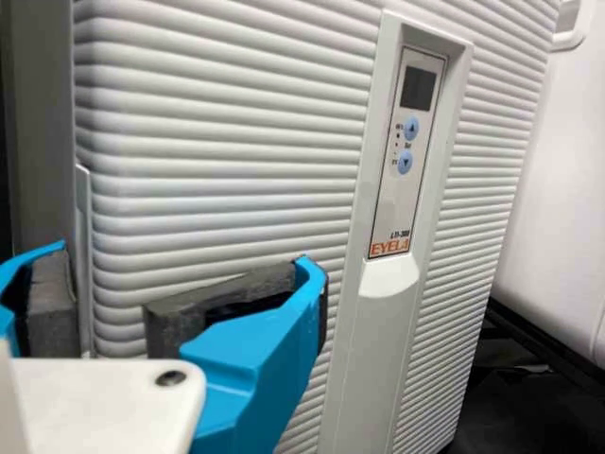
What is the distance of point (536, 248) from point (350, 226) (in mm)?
212

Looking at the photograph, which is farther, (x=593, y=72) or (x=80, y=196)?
(x=593, y=72)

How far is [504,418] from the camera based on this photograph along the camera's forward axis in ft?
1.441

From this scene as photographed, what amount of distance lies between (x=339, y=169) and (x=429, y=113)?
0.240ft

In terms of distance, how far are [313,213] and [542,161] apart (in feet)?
0.790

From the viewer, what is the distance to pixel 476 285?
1.113 feet

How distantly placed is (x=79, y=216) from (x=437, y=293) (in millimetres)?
236

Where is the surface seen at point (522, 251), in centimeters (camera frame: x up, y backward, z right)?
(-2.4, -36.7, 19.1)

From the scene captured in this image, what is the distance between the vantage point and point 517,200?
370 mm

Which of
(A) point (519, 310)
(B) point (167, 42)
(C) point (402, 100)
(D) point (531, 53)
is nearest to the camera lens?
(B) point (167, 42)

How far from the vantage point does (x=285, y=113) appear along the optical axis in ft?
0.605

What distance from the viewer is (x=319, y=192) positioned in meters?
0.208

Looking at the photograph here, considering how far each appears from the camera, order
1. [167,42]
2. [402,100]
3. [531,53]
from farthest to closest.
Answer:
[531,53] → [402,100] → [167,42]

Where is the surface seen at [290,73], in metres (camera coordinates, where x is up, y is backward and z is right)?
(0.064, -0.181, -0.004)

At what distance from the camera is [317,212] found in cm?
21.1

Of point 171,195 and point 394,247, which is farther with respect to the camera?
point 394,247

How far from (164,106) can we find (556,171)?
1.023ft

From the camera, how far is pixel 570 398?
467mm

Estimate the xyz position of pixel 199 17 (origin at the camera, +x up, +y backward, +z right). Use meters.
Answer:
(0.073, -0.152, -0.035)

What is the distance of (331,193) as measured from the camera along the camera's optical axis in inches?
8.41

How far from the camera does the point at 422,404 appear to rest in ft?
1.098

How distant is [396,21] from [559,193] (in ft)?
0.707

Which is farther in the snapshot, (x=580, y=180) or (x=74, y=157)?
(x=580, y=180)
